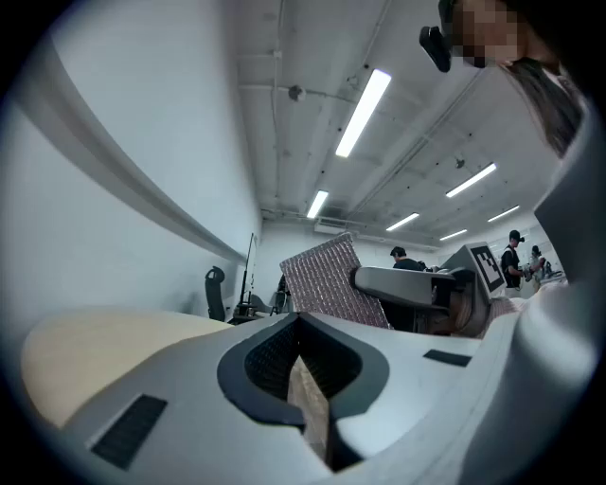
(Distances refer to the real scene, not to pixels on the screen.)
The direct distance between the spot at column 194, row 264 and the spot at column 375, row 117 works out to 3.3 m.
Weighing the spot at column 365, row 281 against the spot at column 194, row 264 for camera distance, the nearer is the spot at column 365, row 281.
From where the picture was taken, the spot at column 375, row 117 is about 1.7 m away.
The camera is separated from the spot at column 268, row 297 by 4.1 m.
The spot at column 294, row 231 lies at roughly 4.8 m from the camera.
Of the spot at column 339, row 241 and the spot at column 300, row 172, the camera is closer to the spot at column 339, row 241.
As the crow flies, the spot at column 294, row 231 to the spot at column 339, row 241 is 4.7 m.
